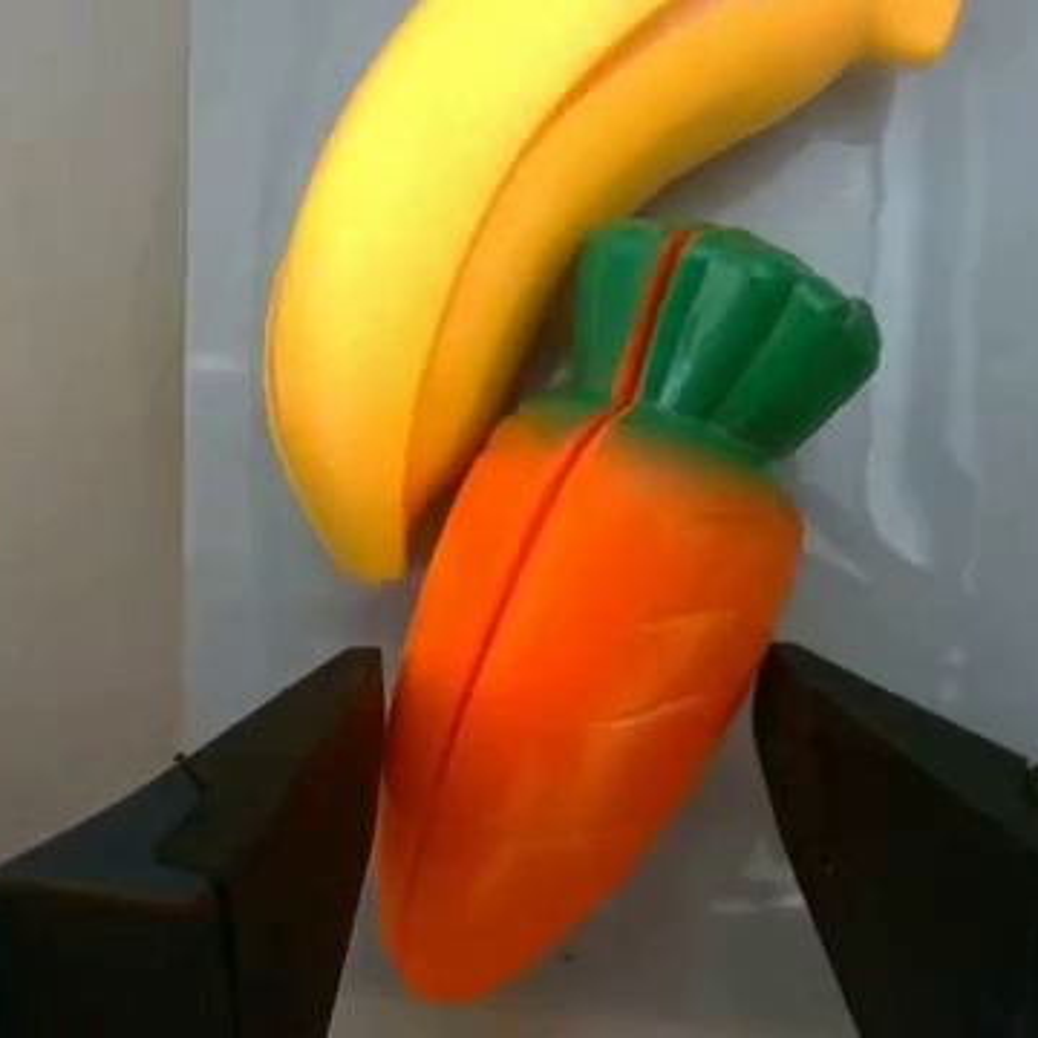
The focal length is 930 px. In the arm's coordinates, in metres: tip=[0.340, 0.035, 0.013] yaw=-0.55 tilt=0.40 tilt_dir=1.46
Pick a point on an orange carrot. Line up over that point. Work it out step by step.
Orange carrot: at (578, 664)
Spot straight below the gripper: (568, 683)
Offset right in the picture ~ 0.003 m
Offset up in the picture ~ 0.005 m
Picture right, in the arm's axes = (cos(yaw), sin(yaw)) = (cos(-0.55), sin(-0.55)) = (0.853, -0.523)
Picture up, in the arm's axes = (-sin(yaw), cos(yaw)) = (0.523, 0.853)
Move = offset right * picture right + offset up * picture up = 0.003 * (0.853, -0.523) + 0.005 * (0.523, 0.853) = (0.005, 0.003) m
Goal = tip + move = (0.340, 0.035) + (0.005, 0.003) = (0.345, 0.038) m
Distance to move = sqrt(0.005**2 + 0.003**2) = 0.006 m
Lined up already (within 0.02 m)? 0.006 < 0.02, so yes
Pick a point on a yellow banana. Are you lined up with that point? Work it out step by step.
Yellow banana: at (448, 260)
Spot straight below the gripper: (568, 683)
Offset right in the picture ~ -0.012 m
Offset up in the picture ~ 0.046 m
Picture right, in the arm's axes = (cos(yaw), sin(yaw)) = (cos(-0.55), sin(-0.55)) = (0.853, -0.523)
Picture up, in the arm's axes = (-sin(yaw), cos(yaw)) = (0.523, 0.853)
Move = offset right * picture right + offset up * picture up = -0.012 * (0.853, -0.523) + 0.046 * (0.523, 0.853) = (0.014, 0.046) m
Goal = tip + move = (0.340, 0.035) + (0.014, 0.046) = (0.354, 0.081) m
Distance to move = sqrt(0.014**2 + 0.046**2) = 0.048 m
Lined up (within 0.02 m)? 0.048 >= 0.02, so no
